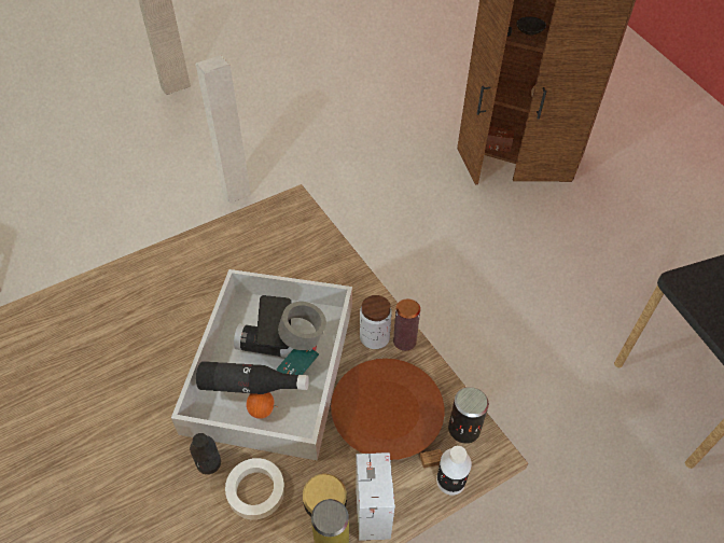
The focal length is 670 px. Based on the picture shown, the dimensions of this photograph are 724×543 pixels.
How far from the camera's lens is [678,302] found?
1.947 m

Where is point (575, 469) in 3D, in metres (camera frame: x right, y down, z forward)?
(0.658, 0.610, 2.102)

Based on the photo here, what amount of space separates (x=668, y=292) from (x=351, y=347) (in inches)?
39.71

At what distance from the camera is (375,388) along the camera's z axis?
1.462 metres

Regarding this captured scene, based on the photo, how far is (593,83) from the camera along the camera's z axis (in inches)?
100.66

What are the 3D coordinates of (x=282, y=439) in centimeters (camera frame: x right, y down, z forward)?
(-15.6, 33.1, 130.9)

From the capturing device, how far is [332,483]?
1291mm

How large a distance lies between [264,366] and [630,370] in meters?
1.484

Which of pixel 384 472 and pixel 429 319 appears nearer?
pixel 384 472

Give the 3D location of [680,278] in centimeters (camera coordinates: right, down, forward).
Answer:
(92.3, 2.1, 199.9)

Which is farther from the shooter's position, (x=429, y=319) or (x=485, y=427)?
(x=429, y=319)

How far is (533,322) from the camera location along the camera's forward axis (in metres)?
2.457

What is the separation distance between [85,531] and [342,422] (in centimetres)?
54.2

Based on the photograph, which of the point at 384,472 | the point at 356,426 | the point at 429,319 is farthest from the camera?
the point at 429,319

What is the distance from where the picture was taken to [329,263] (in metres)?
1.697

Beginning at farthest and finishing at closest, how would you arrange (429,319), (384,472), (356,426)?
1. (429,319)
2. (356,426)
3. (384,472)

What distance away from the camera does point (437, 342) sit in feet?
7.865

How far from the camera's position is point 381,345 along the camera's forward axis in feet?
4.987

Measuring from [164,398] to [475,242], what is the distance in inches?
62.73

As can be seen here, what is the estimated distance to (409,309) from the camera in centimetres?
143.9

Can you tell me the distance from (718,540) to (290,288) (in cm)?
144.7

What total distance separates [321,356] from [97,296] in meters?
0.588
